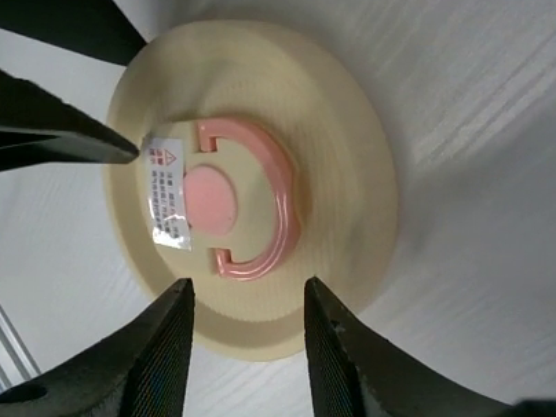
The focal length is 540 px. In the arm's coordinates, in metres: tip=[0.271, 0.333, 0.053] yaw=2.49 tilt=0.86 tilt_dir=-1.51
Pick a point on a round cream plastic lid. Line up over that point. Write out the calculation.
Round cream plastic lid: at (262, 73)
Where the gripper would land: (292, 265)
Error right in the image ≈ -0.012 m
Error up in the image ≈ 0.057 m
Image right, in the arm's axes = (cos(yaw), sin(yaw)) = (cos(2.49), sin(2.49)) = (-0.795, 0.606)
Image up, in the arm's axes = (-sin(yaw), cos(yaw)) = (-0.606, -0.795)
Move = error right × image right + error up × image up = -0.012 × (-0.795, 0.606) + 0.057 × (-0.606, -0.795) = (-0.025, -0.053) m
Target = tip + move = (0.271, 0.333) + (-0.025, -0.053) = (0.246, 0.280) m
Length of the move = √((-0.025)² + (-0.053)²) = 0.059 m
Lined up before moving (within 0.02 m)? 0.059 ≥ 0.02, so no
